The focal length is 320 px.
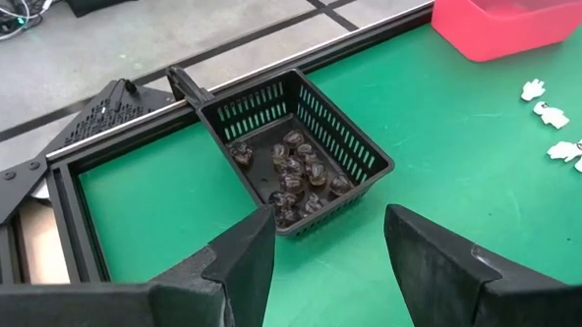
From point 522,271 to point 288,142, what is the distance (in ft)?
0.937

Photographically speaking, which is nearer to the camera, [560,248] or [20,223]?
[560,248]

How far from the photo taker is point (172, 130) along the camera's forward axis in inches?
14.48

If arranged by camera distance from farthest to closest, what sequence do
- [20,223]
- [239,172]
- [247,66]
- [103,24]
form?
1. [103,24]
2. [247,66]
3. [20,223]
4. [239,172]

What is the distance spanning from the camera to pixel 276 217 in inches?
11.36

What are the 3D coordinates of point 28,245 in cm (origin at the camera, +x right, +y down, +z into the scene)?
(-24.2, 7.5, 29.9)

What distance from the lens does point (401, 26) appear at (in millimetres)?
454

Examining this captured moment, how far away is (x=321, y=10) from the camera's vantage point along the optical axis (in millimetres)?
1788

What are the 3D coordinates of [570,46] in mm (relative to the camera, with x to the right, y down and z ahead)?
(392, -164, 431)

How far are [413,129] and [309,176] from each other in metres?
0.138

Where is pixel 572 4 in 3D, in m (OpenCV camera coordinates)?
(0.346, -0.195, 0.378)

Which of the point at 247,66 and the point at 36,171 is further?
the point at 247,66

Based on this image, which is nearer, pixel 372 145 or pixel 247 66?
pixel 372 145

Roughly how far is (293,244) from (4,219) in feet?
0.856

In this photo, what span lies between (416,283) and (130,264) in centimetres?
27.0

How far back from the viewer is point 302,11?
1.771 metres

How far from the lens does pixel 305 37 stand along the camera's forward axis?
1.626 metres

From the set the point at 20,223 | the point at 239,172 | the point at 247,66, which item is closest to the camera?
the point at 239,172

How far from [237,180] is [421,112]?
22.6 centimetres

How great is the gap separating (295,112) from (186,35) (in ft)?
5.038

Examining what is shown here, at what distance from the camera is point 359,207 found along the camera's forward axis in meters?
0.302

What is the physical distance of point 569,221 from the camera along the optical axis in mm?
283

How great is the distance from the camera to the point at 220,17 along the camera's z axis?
1750 millimetres
